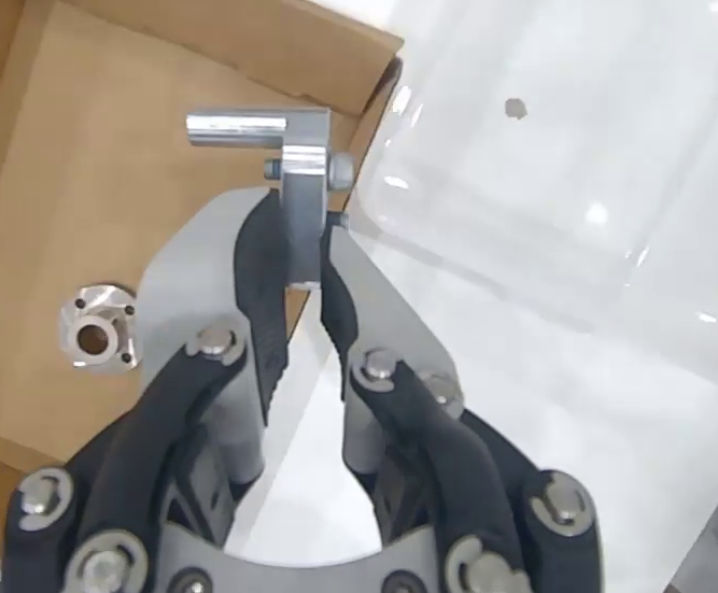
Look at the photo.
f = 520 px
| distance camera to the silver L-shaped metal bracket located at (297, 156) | 5.1 in |
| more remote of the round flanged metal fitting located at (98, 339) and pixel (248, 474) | the round flanged metal fitting located at (98, 339) |
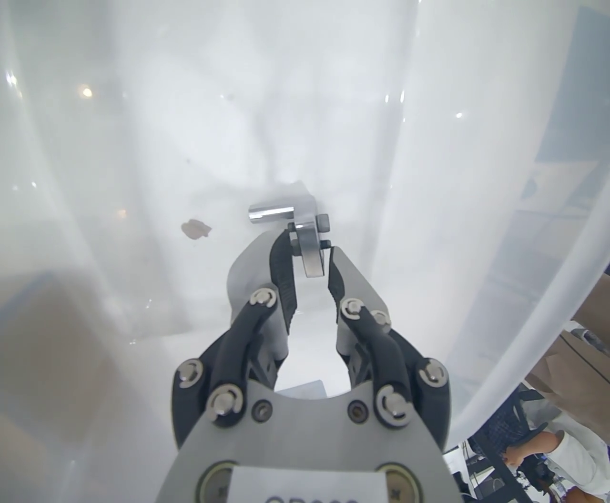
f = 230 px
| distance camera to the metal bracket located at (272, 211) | 4.7 in |
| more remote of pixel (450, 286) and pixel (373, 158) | pixel (450, 286) |
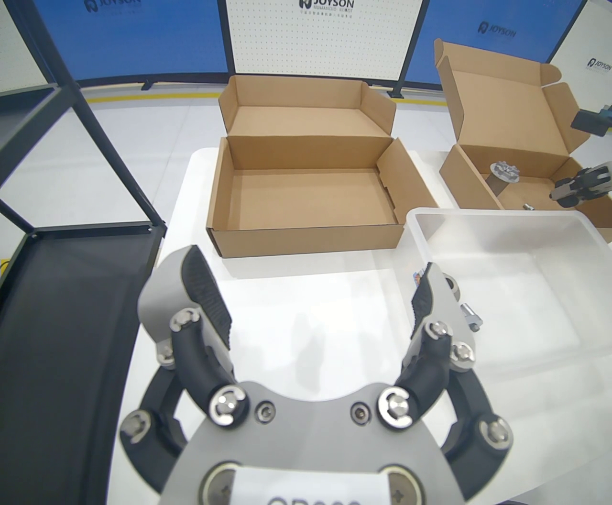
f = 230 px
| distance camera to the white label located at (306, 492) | 1.9 in |
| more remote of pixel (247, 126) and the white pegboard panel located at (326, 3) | the white pegboard panel located at (326, 3) |
